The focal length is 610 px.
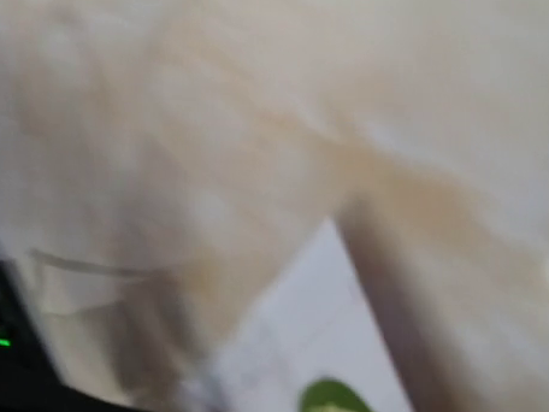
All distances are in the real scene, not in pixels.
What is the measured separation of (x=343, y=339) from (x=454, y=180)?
37 mm

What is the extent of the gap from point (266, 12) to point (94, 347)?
185 mm

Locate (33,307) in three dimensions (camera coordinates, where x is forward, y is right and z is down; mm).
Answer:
(351, -145, 60)

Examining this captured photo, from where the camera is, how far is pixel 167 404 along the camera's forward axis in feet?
0.614

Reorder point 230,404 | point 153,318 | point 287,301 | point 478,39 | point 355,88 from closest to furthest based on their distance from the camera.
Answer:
1. point 478,39
2. point 355,88
3. point 287,301
4. point 230,404
5. point 153,318

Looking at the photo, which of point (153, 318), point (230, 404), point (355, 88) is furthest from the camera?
point (153, 318)

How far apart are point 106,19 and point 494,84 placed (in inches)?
5.26

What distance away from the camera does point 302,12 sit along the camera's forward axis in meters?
0.100

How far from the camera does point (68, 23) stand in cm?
20.7

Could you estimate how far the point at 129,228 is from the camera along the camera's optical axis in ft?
0.614

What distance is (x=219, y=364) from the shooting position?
0.483 ft

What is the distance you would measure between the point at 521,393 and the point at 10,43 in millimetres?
291

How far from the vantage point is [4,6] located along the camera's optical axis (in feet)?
0.959

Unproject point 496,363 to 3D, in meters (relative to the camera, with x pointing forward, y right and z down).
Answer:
(0.080, 0.030, 0.021)

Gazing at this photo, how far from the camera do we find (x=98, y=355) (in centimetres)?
24.8

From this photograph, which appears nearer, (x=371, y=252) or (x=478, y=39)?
(x=478, y=39)

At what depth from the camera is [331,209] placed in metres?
0.104

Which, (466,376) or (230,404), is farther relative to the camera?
(230,404)

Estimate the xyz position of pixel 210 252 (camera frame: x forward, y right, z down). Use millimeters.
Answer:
(144, -15, 11)

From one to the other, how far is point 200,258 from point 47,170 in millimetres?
142

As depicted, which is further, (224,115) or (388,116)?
(224,115)

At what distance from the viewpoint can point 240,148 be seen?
125 mm

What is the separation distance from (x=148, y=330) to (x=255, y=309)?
7.2 centimetres
